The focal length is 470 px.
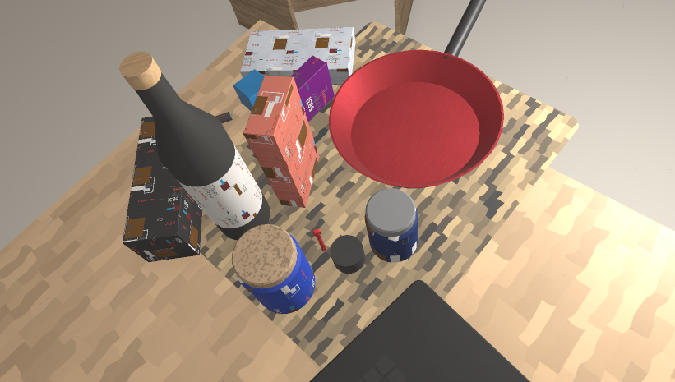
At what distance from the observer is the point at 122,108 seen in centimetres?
172.8

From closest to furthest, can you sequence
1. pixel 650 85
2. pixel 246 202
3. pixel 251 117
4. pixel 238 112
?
pixel 251 117 < pixel 246 202 < pixel 238 112 < pixel 650 85

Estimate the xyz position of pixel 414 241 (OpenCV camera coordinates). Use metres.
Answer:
(0.094, 0.061, 0.572)

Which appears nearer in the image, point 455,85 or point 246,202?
point 246,202

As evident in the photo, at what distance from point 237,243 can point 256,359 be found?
153mm

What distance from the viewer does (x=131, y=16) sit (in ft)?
6.504

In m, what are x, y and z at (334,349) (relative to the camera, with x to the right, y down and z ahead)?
(-0.004, 0.188, 0.561)

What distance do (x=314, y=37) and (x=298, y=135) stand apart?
0.844ft

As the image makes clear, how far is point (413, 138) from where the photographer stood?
68.6 centimetres

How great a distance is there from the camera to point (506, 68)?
155.9 cm

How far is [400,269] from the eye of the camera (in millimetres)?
597

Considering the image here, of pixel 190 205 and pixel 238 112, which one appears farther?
pixel 238 112

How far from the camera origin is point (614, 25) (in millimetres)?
1580

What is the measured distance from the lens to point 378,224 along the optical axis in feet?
1.733

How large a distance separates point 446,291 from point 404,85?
0.330m

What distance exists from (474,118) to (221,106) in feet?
1.322

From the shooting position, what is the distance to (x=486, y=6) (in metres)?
1.709
